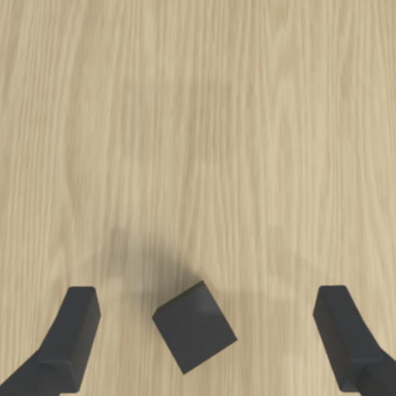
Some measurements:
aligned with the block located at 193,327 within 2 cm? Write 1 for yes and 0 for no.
0
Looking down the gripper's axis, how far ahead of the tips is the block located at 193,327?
0.025 m
